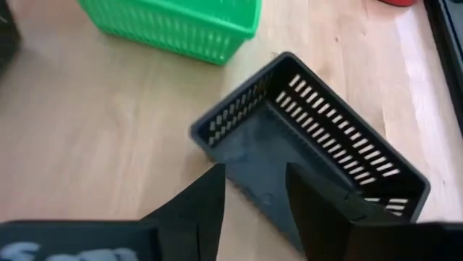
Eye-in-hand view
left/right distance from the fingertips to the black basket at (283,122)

right 3.8 cm

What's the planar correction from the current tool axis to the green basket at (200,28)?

left 3.5 cm, up 6.6 cm

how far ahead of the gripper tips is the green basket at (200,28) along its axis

9.9 cm

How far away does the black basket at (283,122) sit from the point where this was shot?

22.1 cm

